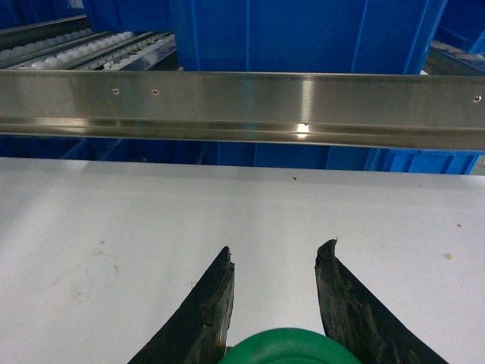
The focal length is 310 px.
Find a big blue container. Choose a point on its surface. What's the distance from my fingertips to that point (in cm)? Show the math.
Where the fingertips would meet: pixel (272, 257), depth ≈ 10.1 cm
Big blue container: pixel (290, 36), depth ≈ 36.8 cm
Ahead = object depth - fingertip depth = 36.8 - 10.1 = 26.7 cm
Right of the fingertips ≈ 4.6 cm
Down from the fingertips ≈ -20.8 cm
Straight-line distance = sqrt(ahead^2 + right^2 + down^2) = sqrt(26.7^2 + 4.6^2 + (-20.8)^2) = 34.2 cm
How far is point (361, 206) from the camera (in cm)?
45.0
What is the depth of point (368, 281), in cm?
36.4
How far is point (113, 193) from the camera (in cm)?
48.4
